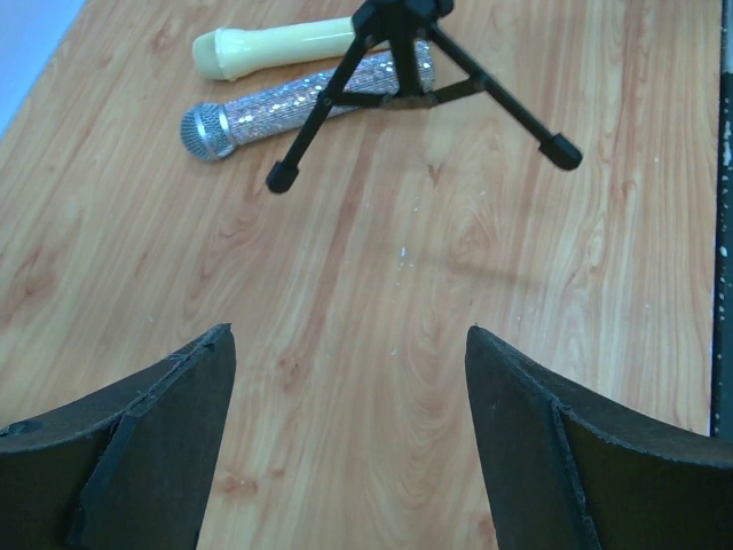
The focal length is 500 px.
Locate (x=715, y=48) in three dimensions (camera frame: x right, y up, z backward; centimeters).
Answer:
(28.0, 18.2, -40.3)

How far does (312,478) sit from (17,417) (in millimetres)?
262

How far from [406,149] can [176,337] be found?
0.811 feet

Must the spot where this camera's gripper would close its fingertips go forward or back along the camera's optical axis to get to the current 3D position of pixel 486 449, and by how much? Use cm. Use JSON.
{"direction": "back", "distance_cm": 2.3}

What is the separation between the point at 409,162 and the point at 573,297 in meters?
0.171

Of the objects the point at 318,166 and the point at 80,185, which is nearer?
the point at 318,166

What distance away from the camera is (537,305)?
1.145 feet

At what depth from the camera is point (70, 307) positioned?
0.433m

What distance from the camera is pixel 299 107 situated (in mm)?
430

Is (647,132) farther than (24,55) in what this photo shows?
No

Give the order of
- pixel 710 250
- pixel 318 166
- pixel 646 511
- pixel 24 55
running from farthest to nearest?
pixel 24 55, pixel 318 166, pixel 710 250, pixel 646 511

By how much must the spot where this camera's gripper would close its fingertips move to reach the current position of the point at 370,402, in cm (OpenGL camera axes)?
(0.8, -7.0, -19.6)

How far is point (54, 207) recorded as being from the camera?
48.8cm

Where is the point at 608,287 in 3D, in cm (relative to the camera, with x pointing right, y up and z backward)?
(16.7, -0.8, -34.4)

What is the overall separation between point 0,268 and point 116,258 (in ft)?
0.433

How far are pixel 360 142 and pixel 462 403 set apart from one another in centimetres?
24.0

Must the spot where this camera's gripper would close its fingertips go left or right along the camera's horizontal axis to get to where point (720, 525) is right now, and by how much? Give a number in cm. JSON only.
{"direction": "right", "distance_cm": 4.3}

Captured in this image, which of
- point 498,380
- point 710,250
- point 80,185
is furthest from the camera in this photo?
point 80,185

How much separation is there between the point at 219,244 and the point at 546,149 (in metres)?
0.277

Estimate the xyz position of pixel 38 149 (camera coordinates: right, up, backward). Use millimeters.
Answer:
(-359, 137, -529)

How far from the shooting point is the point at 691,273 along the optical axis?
33.6 centimetres

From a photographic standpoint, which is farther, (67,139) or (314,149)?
(67,139)

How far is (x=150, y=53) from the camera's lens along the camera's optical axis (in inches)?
21.80

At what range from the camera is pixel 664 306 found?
1.087 feet

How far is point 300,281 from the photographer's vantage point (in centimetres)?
39.6

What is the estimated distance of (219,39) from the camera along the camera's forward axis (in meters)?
0.466

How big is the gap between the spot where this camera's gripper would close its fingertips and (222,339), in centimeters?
3.8
